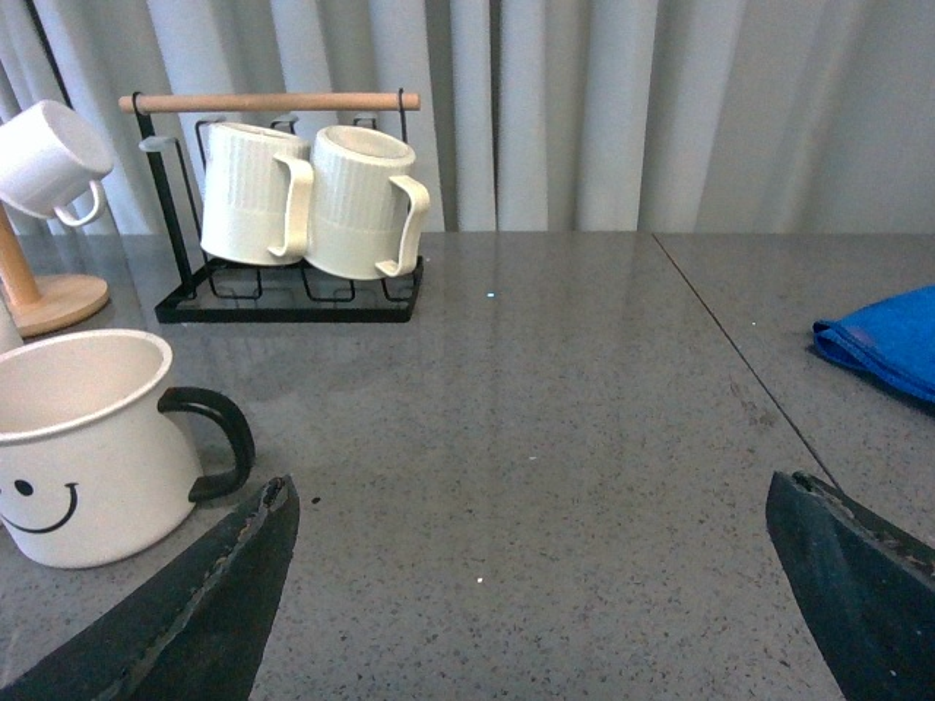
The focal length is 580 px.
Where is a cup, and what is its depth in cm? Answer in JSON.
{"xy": [92, 443], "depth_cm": 24.7}
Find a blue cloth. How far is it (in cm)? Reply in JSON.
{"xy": [884, 343], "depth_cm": 41.2}
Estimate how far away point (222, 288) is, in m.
0.573
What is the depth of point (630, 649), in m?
0.243
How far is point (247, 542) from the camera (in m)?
0.081
